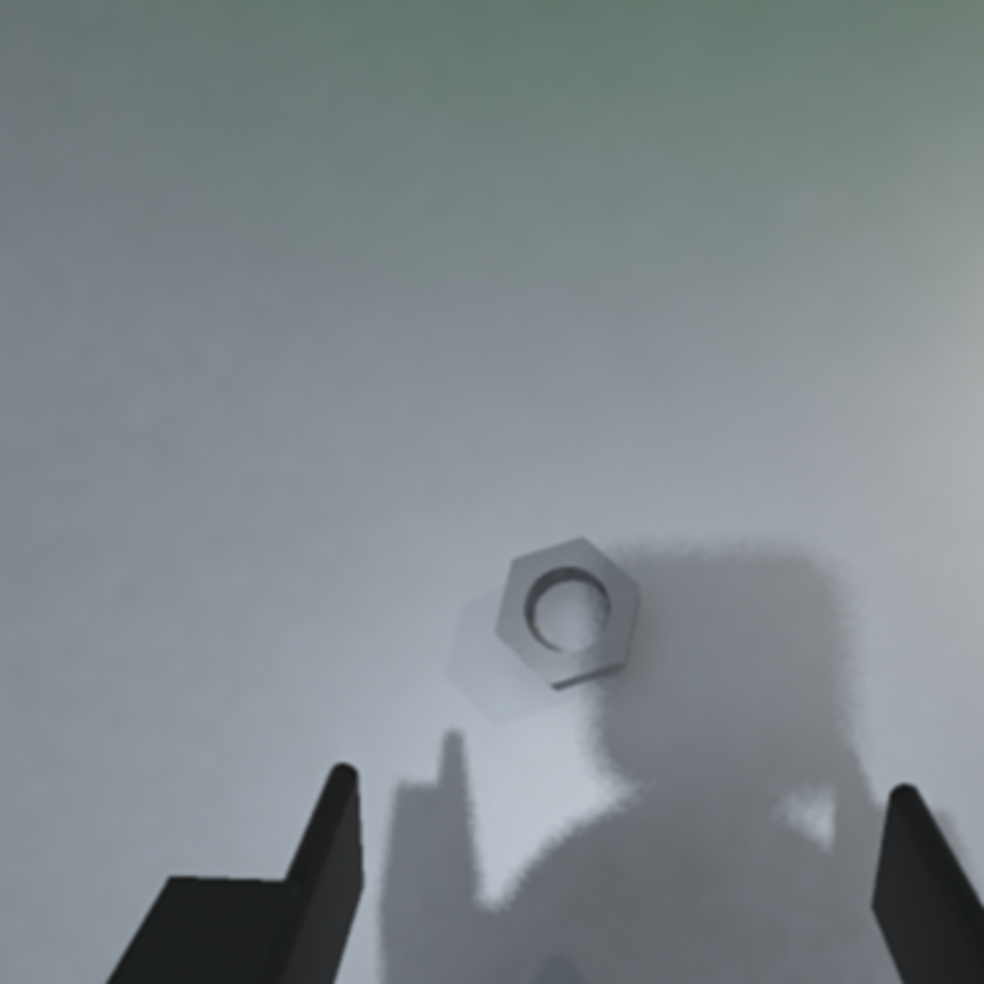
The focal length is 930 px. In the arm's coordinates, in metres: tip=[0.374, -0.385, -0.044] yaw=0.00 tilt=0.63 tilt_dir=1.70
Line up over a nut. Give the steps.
Nut: at (567, 570)
Spot straight below the gripper: (627, 822)
Gap right in the picture ≈ -0.012 m
Gap up in the picture ≈ 0.047 m
Picture right, in the arm's axes = (cos(yaw), sin(yaw)) = (cos(0.00), sin(0.00)) = (1.000, 0.000)
Picture up, in the arm's axes = (-sin(yaw), cos(yaw)) = (0.000, 1.000)
Move = gap right × picture right + gap up × picture up = -0.012 × (1.000, 0.000) + 0.047 × (0.000, 1.000) = (-0.012, 0.047) m
Goal = tip + move = (0.374, -0.385) + (-0.012, 0.047) = (0.362, -0.338) m
Length of the move = √((-0.012)² + 0.047²) = 0.049 m
Already lined up (within 0.02 m)? 0.049 ≥ 0.02, so no
